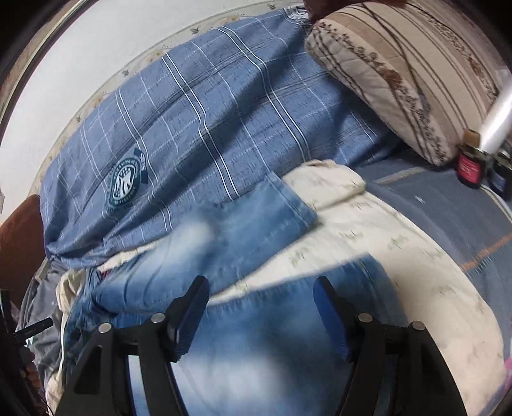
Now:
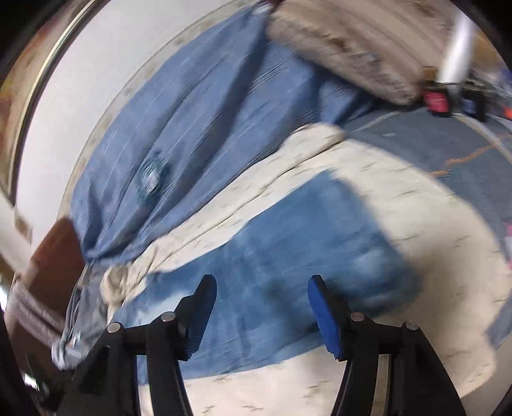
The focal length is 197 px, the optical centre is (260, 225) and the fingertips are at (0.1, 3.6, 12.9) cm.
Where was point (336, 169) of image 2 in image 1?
[363, 235]
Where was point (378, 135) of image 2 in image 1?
[403, 196]
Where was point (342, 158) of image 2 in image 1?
[366, 220]
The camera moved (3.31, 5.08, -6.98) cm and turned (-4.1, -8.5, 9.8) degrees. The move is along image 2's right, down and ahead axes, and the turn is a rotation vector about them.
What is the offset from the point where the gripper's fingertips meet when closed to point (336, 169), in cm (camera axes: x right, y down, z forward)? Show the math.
In image 1: (363, 235)
Lens distortion: large, but it has little effect on this depth
Corrected for the turn = (363, 235) rotated by (4.1, 8.5, -9.8) degrees = (403, 199)
Parallax in x = 403 - 336 = 67 px
Pixels from centre = 403 - 260 = 143 px
Depth = (focal length × move right - pixels from centre × move ahead) / parallax = (197 × 3.31 - 143 × (-6.98)) / 67 = (652.07 - (-998.14)) / 67 = 1650.21 / 67 = 24.6 cm
Right of the camera ≈ 10.4 cm
Down from the camera ≈ -7.6 cm
From the fingertips = (right, down, depth) - fingertips = (10.4, -7.6, 24.6) - (0.1, 3.6, 12.9) = (10.3, -11.2, 11.7) cm
Is that point where the fingertips would close? no
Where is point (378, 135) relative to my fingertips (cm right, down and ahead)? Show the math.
In image 1: (403, 196)
Lens distortion: too large to triangulate
Depth by eye ≈ 23.5 cm
Right of the camera ≈ 17.8 cm
Down from the camera ≈ -13.5 cm
From the fingertips = (right, down, depth) - fingertips = (17.8, -13.5, 23.5) - (0.1, 3.6, 12.9) = (17.7, -17.1, 10.6) cm
Is that point where the fingertips would close? no
